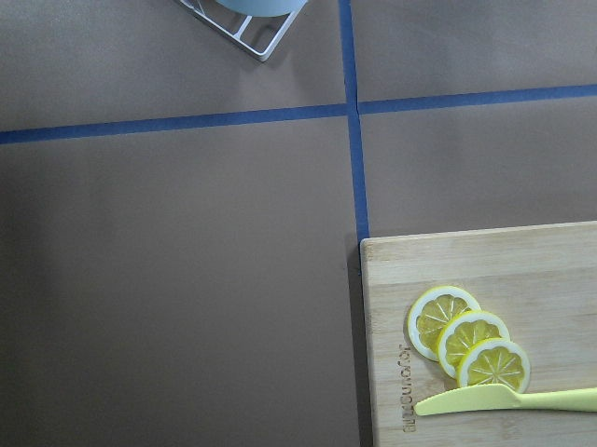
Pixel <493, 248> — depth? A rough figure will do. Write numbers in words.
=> three hundred forty-nine millimetres
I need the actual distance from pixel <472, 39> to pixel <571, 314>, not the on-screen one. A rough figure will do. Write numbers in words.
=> two hundred thirty-nine millimetres
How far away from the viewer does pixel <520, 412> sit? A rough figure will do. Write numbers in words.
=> three hundred fifty millimetres
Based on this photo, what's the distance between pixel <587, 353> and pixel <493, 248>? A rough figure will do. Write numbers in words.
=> one hundred fifteen millimetres
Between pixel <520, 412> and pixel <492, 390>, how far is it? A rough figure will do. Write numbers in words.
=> thirty-four millimetres
